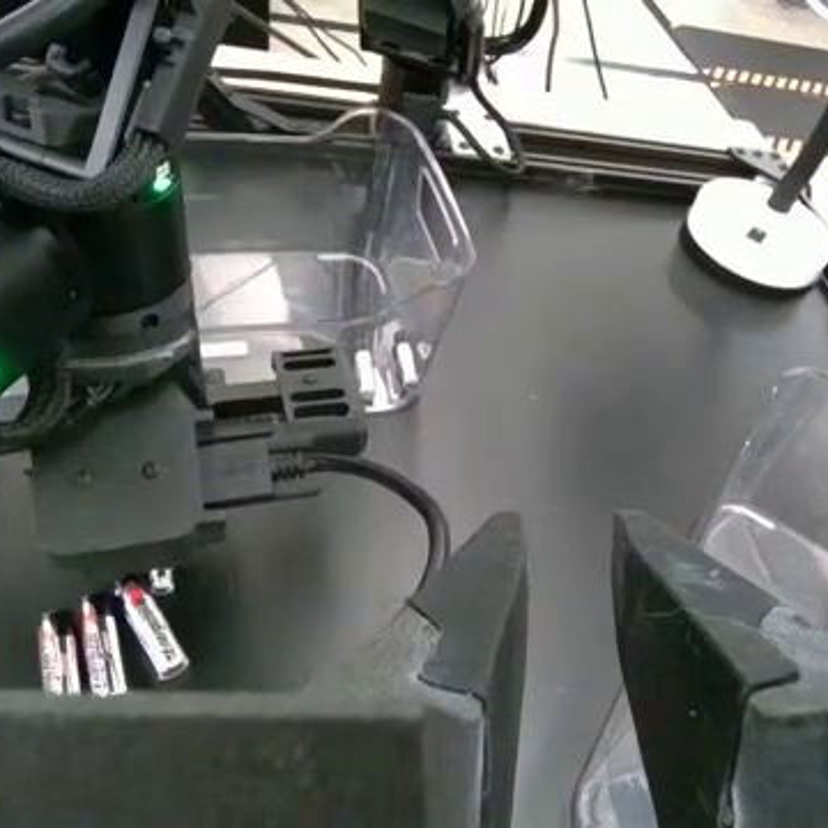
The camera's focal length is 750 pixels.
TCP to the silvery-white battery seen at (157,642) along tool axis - 17 centimeters
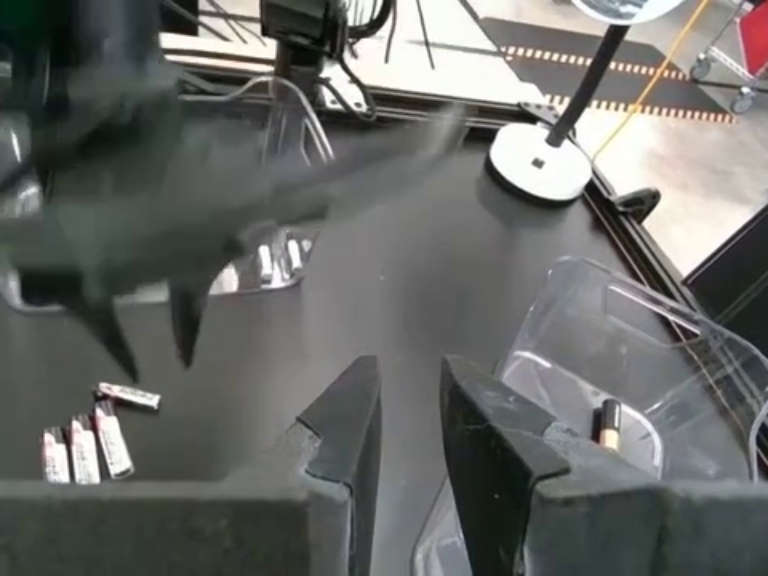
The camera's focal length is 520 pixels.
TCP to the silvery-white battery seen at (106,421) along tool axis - 18 centimeters
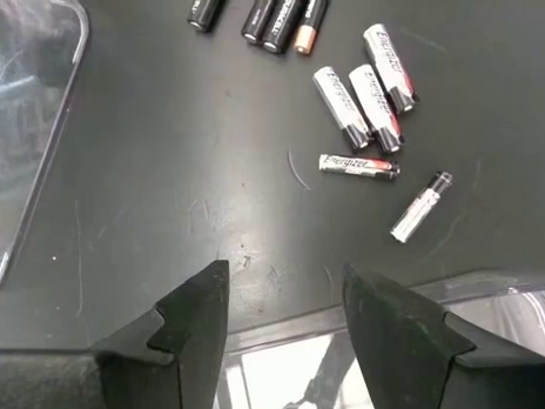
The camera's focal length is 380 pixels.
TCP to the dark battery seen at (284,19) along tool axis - 15 centimeters
